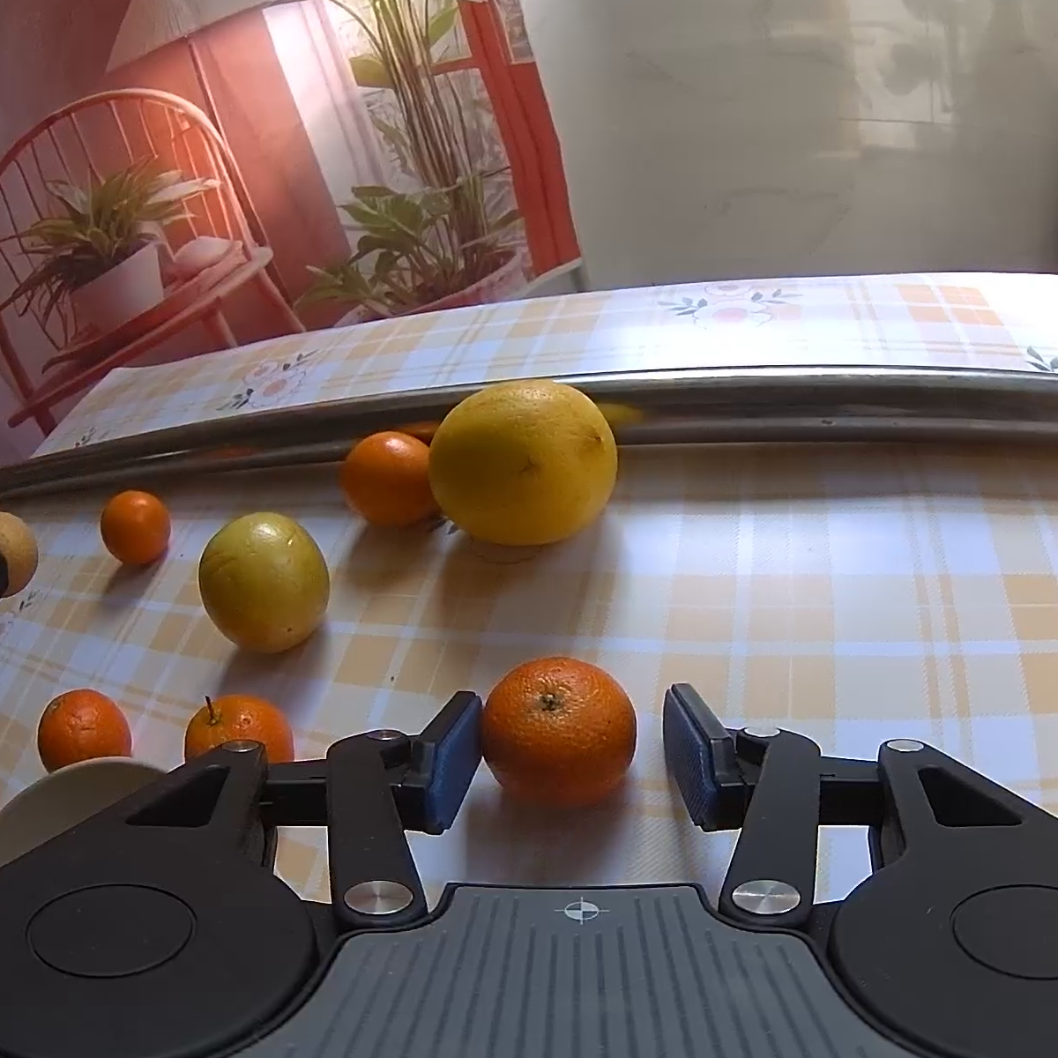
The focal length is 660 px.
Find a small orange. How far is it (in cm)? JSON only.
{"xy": [389, 477], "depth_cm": 23.0}
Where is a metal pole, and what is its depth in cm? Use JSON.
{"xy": [868, 393], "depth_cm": 20.8}
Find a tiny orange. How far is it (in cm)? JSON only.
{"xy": [136, 527], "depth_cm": 25.9}
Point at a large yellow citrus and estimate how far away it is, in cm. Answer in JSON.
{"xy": [522, 460], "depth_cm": 19.0}
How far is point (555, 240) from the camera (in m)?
1.045
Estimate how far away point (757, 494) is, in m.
0.218
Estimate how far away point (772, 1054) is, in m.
0.037
